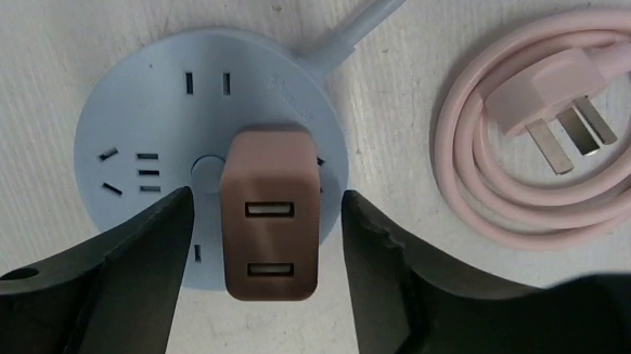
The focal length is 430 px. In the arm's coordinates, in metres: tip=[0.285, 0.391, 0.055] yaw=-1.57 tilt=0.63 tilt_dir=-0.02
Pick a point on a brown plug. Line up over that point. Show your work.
Brown plug: pixel (270, 178)
Going straight down, the gripper lands at: (266, 198)
Error right in the picture ≈ 0.002 m
Error up in the picture ≈ 0.021 m
Picture right, in the arm's axes = (cos(yaw), sin(yaw)) = (cos(-1.57), sin(-1.57)) = (0.001, -1.000)
Picture up, in the arm's axes = (-sin(yaw), cos(yaw)) = (1.000, 0.001)
Move = error right * picture right + error up * picture up = 0.002 * (0.001, -1.000) + 0.021 * (1.000, 0.001) = (0.021, -0.002) m
Goal = tip + move = (0.285, 0.391) + (0.021, -0.002) = (0.306, 0.389) m
Length of the move = sqrt(0.021^2 + (-0.002)^2) = 0.021 m
Lined up before moving (within 0.02 m)? 0.021 >= 0.02, so no
